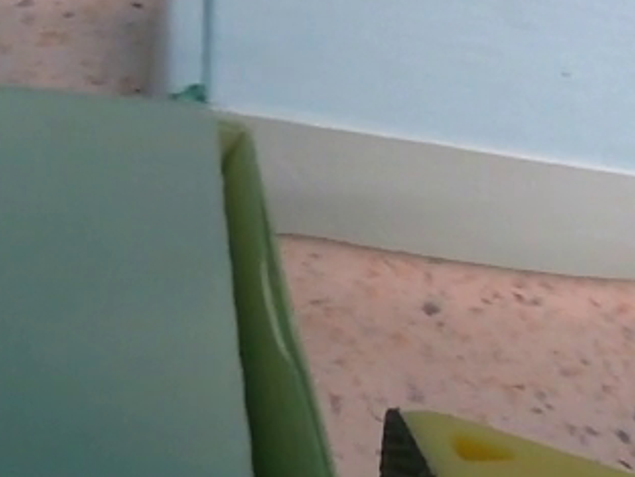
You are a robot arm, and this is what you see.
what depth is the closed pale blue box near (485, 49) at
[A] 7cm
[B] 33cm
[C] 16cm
[C] 16cm
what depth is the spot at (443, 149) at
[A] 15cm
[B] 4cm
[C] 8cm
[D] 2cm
[A] 15cm
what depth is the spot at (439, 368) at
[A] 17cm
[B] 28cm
[A] 17cm
